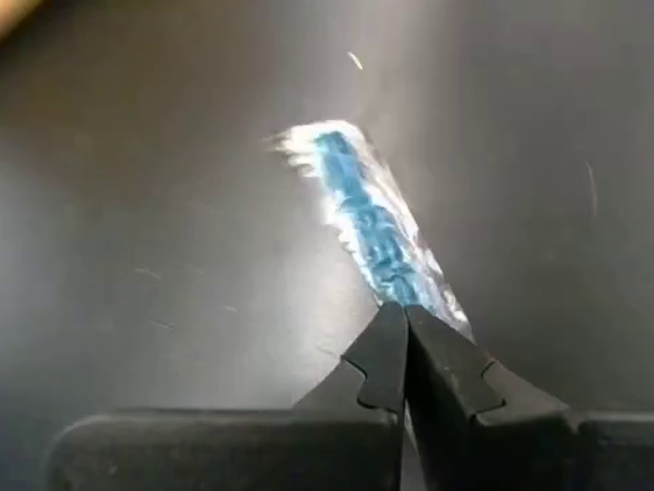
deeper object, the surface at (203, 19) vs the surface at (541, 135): The surface at (203, 19).
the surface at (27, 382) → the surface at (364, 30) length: 156 mm.
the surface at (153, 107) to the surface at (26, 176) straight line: 53 mm.
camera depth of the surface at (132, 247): 148 mm.
